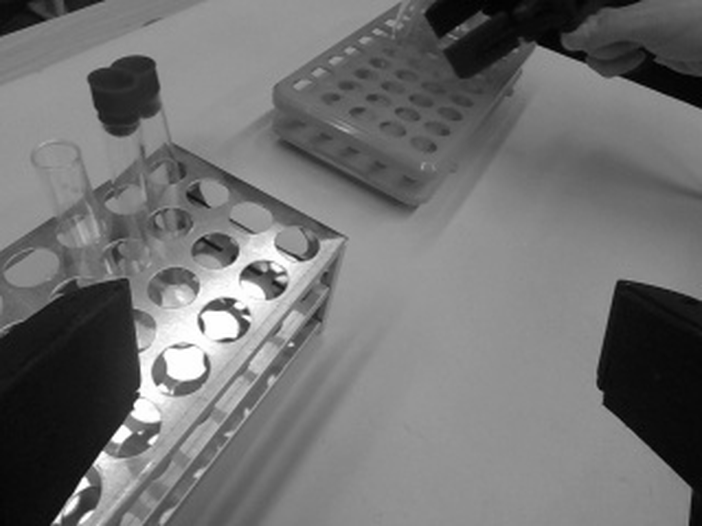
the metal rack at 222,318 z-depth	17.1 centimeters
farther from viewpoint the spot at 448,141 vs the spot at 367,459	the spot at 448,141
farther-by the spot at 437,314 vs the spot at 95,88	12.8 centimeters
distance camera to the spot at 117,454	13.5 centimeters
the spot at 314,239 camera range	20.5 centimeters
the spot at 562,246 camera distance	33.8 centimeters
